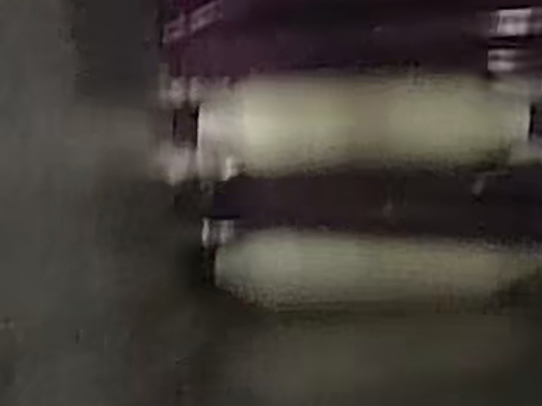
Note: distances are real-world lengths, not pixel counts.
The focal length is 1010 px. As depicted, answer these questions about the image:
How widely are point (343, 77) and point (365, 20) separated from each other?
0.222ft

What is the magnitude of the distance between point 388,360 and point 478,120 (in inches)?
11.68

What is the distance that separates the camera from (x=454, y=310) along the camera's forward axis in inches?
45.85

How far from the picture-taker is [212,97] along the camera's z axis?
1.16m

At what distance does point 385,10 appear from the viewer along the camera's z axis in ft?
3.59

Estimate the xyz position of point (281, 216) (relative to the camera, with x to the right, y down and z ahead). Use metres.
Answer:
(0.012, 0.015, 1.136)

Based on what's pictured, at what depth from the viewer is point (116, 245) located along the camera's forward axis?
0.97 meters

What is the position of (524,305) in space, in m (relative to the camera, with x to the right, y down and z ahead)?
(0.291, 0.118, 1.152)

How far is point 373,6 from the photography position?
1.09 meters

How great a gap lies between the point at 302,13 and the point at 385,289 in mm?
328

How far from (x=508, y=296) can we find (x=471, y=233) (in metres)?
0.09

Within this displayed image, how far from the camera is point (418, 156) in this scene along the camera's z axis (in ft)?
3.74

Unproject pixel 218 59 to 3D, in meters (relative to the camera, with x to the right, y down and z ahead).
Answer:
(-0.057, -0.157, 1.109)

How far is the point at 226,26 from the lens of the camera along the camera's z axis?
1097mm

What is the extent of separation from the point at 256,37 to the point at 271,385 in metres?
0.39

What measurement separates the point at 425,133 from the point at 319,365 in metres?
0.29

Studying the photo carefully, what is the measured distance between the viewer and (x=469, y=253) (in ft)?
3.79

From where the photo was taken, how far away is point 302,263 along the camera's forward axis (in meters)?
1.15
